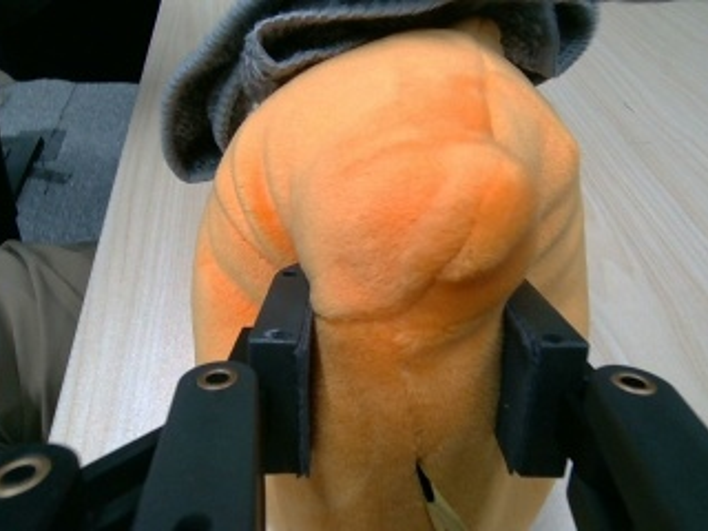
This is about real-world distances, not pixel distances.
* **distance the spot at (346, 423) to the spot at (405, 133):** 48 millimetres.
* **range to the spot at (193, 213):** 246 millimetres.
* **the spot at (505, 259) range from camera:** 75 millimetres.
